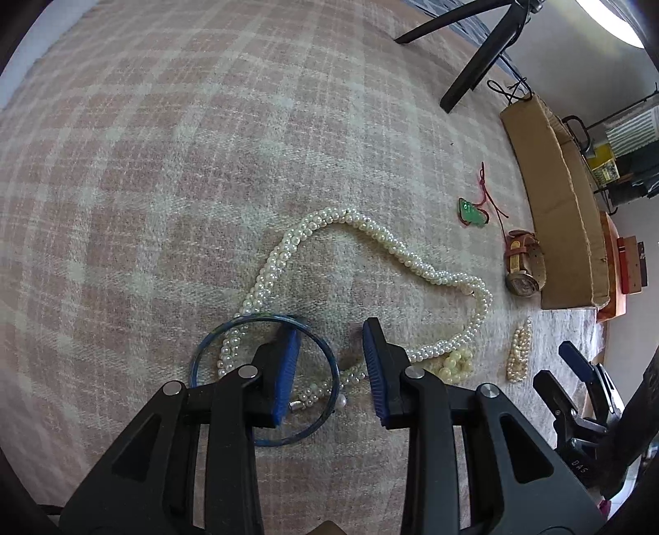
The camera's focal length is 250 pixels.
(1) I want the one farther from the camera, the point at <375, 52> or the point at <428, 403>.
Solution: the point at <375, 52>
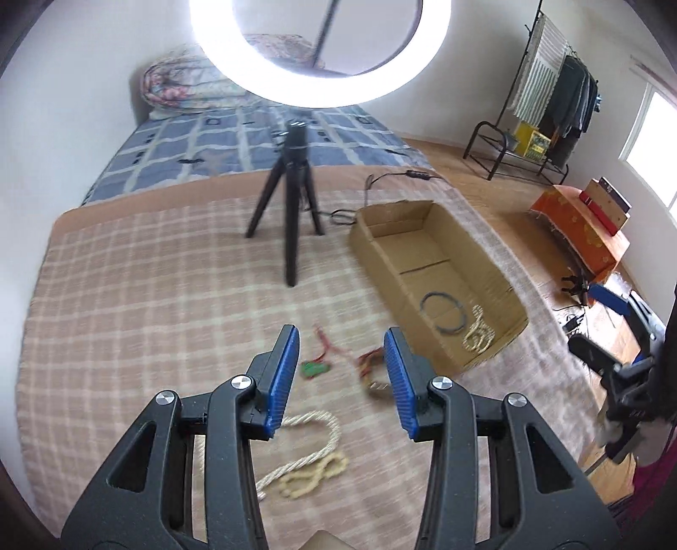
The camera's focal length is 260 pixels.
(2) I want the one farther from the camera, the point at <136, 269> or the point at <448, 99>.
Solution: the point at <448, 99>
